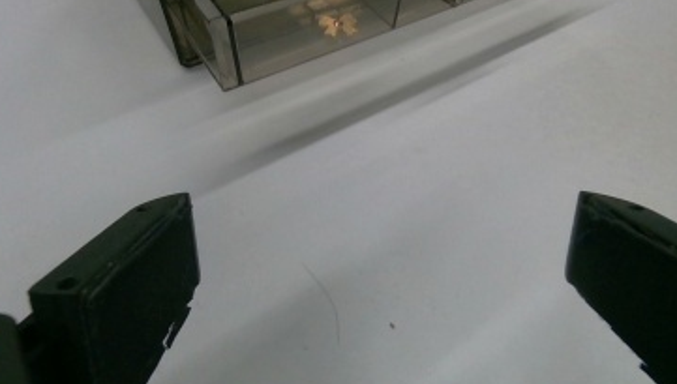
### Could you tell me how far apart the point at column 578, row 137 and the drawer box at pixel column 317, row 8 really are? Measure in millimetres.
138 mm

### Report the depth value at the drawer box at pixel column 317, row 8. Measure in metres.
0.142 m

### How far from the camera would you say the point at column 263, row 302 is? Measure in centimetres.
14.3 cm

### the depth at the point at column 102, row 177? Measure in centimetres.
16.9 cm

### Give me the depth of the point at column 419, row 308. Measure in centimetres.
14.5 cm

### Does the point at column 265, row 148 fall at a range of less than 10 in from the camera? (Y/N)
Y

